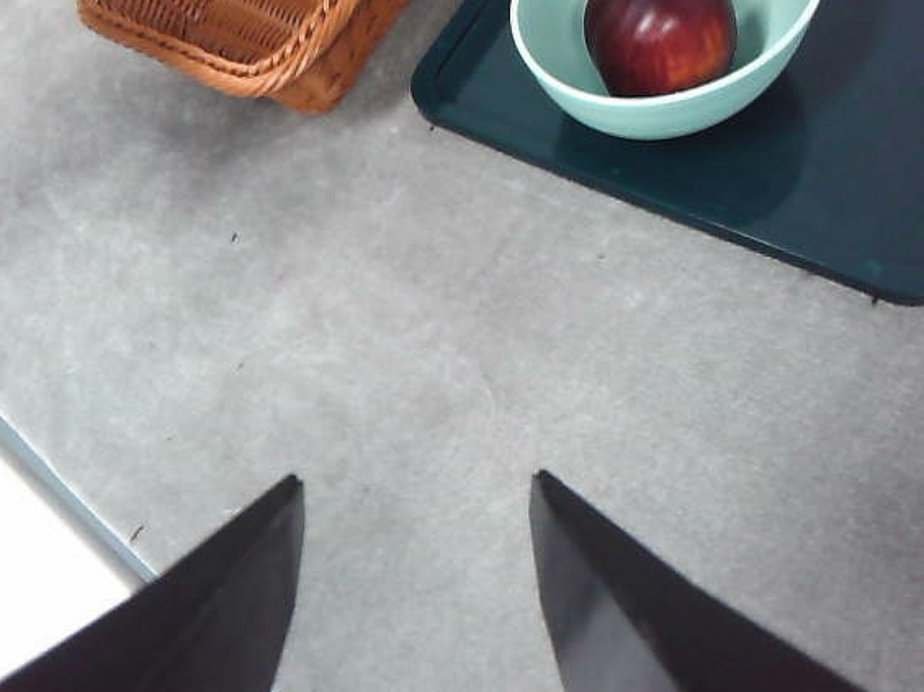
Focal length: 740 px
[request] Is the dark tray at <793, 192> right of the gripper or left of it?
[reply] right
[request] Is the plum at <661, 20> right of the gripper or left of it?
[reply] right
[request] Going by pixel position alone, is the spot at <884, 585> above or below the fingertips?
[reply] below
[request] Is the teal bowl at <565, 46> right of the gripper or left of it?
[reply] right
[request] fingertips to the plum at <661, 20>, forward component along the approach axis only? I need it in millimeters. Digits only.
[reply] 205
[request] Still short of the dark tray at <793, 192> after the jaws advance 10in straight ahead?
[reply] no
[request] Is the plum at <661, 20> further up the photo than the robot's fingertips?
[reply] yes
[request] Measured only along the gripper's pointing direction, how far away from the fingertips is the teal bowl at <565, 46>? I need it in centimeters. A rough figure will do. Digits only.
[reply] 25
